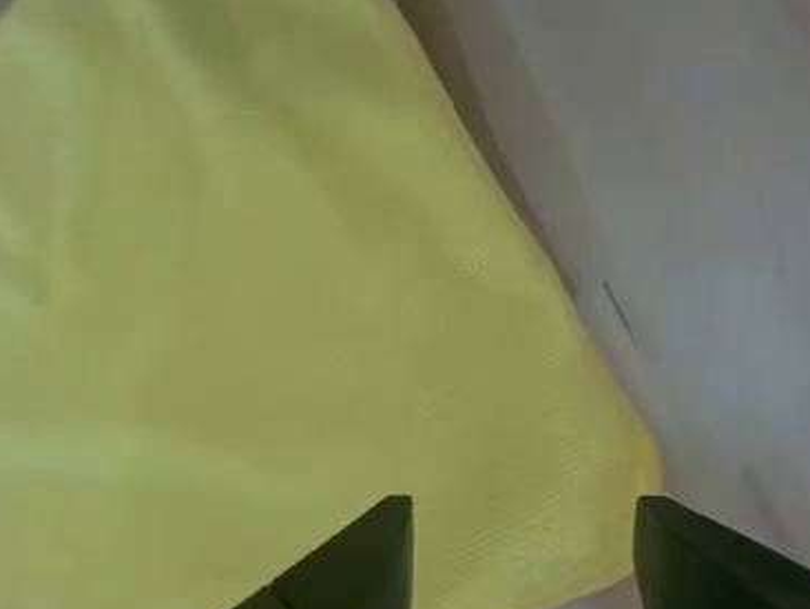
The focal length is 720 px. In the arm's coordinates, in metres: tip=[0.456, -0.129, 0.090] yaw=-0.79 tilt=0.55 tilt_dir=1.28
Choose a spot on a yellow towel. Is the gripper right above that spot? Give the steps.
Yellow towel: at (160, 315)
Spot straight below the gripper: (593, 505)
Gap right in the picture ~ -0.145 m
Gap up in the picture ~ 0.063 m
Picture right, in the arm's axes = (cos(yaw), sin(yaw)) = (cos(-0.79), sin(-0.79)) = (0.704, -0.710)
Picture up, in the arm's axes = (-sin(yaw), cos(yaw)) = (0.710, 0.704)
Move = gap right * picture right + gap up * picture up = -0.145 * (0.704, -0.710) + 0.063 * (0.710, 0.704) = (-0.057, 0.147) m
Target = tip + move = (0.456, -0.129) + (-0.057, 0.147) = (0.399, 0.018) m
Length of the move = sqrt((-0.057)**2 + 0.147**2) = 0.158 m
Lined up (within 0.02 m)? 0.158 >= 0.02, so no
